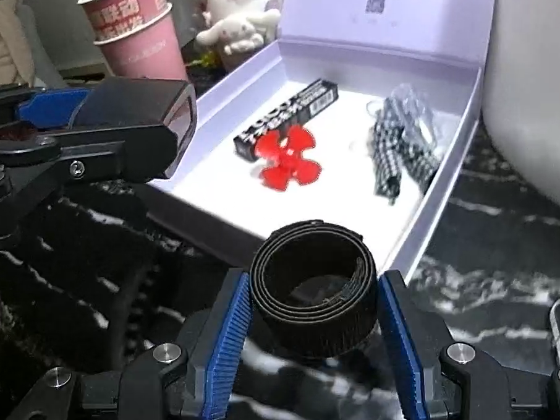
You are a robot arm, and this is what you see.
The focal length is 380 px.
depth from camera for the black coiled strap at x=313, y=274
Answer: 5.5 inches
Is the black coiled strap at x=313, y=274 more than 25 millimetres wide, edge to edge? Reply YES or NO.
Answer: YES
